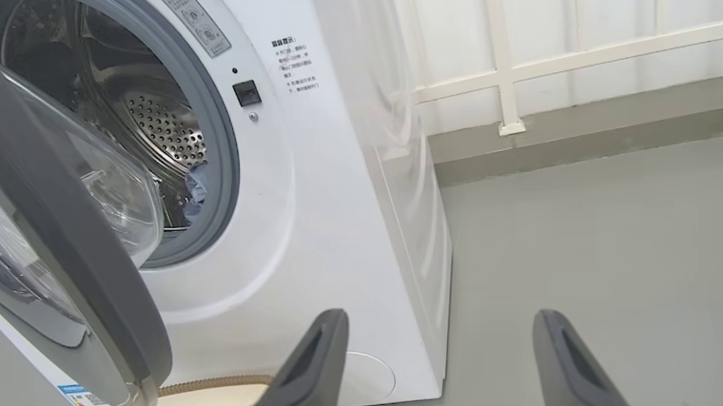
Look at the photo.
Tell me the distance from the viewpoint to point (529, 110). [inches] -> about 48.6 in
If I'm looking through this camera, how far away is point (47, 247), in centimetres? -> about 28.3 cm
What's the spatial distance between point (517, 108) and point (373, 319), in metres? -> about 0.897 m
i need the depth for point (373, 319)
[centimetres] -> about 53.6 cm
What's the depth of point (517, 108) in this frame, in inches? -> about 48.8 in
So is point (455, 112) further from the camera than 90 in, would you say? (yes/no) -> no
